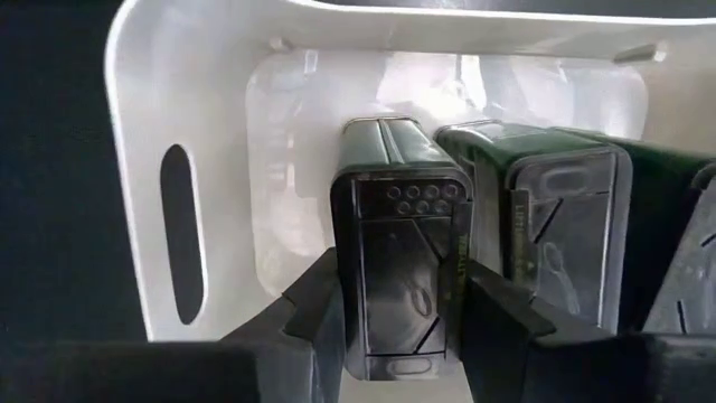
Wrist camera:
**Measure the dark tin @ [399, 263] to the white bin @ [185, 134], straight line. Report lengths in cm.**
about 7.6 centimeters

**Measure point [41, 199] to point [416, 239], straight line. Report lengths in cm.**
about 19.0 centimeters

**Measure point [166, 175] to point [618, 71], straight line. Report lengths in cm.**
about 19.4 centimeters

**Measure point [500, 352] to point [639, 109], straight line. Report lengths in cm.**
about 15.7 centimeters

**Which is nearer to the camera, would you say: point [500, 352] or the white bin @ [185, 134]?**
point [500, 352]

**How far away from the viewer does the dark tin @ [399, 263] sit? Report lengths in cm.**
about 8.4 centimeters

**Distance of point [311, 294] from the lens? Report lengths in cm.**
about 7.5 centimeters

